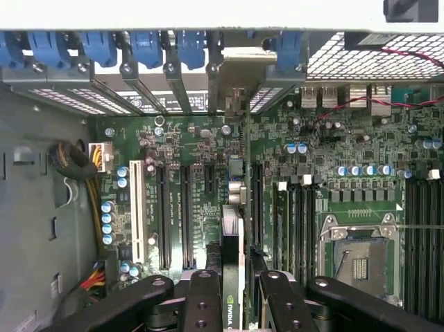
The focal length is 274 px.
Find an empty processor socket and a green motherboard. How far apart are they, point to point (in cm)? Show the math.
Empty processor socket: pixel (360, 260), depth ≈ 25.0 cm
Green motherboard: pixel (346, 159), depth ≈ 24.6 cm
Difference across the image ≈ 9.4 cm
Depth difference = 25.0 - 24.6 = 0.4 cm
Total distance = sqrt(difference across the image^2 + depth difference^2) = sqrt(9.4^2 + 0.4^2) = 9.4 cm
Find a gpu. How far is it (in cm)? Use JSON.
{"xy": [233, 242], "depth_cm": 13.3}
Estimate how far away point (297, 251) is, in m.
0.245
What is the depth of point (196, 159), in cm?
24.0
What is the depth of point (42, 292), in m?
0.165
